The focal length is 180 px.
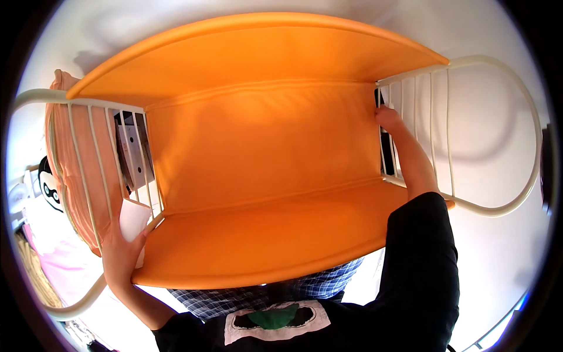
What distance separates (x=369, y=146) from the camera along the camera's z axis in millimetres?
535

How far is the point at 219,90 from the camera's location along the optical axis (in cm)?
44.1

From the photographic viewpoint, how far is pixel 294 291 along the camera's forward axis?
1.267 feet

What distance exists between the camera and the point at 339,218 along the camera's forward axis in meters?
0.314

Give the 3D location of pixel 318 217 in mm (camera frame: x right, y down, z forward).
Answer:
(71, 92, 329)

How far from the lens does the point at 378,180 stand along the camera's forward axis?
55.6 cm

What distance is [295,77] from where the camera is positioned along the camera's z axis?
46.5cm

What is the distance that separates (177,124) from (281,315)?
1.661 feet

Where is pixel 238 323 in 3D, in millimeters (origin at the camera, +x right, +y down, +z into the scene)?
(-67, 243, 200)

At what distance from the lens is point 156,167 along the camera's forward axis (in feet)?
1.460

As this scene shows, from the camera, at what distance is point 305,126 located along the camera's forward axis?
1.663 ft

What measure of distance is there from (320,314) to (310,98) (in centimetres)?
51.1

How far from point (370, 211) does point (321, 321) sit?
0.224 m

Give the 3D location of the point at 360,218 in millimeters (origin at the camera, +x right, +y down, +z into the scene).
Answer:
(146, 89, 301)

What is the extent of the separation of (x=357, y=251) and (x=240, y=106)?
43.6 cm

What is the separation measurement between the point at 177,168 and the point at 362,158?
56.9 cm

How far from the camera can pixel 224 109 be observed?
45.3 centimetres

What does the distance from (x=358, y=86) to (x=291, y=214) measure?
0.446m
